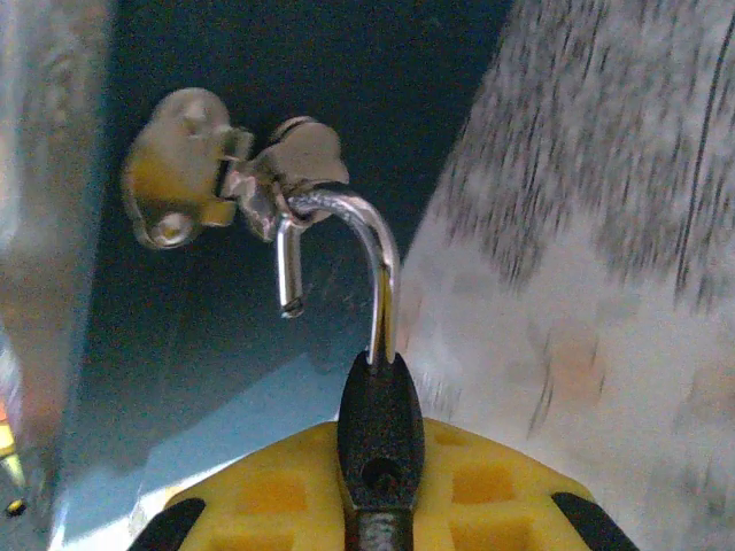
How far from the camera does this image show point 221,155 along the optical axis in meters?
0.067

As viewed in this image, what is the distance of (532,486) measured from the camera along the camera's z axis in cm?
6.5

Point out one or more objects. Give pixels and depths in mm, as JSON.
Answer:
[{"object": "blue tin", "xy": [343, 69], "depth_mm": 71}, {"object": "padlock", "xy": [379, 424], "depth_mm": 74}, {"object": "hasp", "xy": [188, 189], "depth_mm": 67}]

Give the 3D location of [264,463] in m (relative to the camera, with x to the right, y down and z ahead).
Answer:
(-0.017, 0.031, 0.073)

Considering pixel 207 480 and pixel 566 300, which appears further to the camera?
pixel 566 300

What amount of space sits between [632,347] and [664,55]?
0.052 metres

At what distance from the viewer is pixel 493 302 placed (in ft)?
0.332

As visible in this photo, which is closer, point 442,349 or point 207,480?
point 207,480

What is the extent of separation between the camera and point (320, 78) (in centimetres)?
6.9

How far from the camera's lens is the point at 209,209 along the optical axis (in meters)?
0.071

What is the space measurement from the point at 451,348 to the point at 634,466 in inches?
1.72

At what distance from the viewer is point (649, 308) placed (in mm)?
80

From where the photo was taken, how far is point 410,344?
11.8 centimetres

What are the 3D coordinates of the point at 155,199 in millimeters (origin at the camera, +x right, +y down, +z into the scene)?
(-31, -11, 64)

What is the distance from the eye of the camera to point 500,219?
0.099m

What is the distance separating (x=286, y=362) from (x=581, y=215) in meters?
0.075

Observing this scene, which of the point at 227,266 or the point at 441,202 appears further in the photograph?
the point at 441,202

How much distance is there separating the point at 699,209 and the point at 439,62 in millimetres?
52
